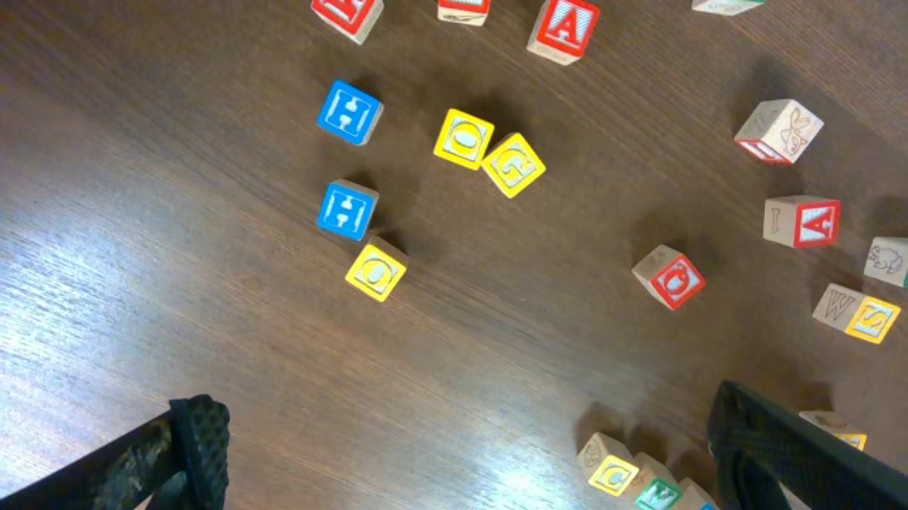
The left-right offset of the small yellow block at pixel (464, 136) with respect to the end effector is 0.6 centimetres right.
The depth of the small yellow block at pixel (464, 136) is 28.7 centimetres.
In the tool frame, the wooden block at pixel (781, 129) is offset from the fingertips by 21.0 centimetres right, 1.7 centimetres up and 23.0 centimetres forward.
The up/down offset of the small yellow block at pixel (464, 136) from the tool axis, in the gripper's frame, is 1.3 centimetres up.
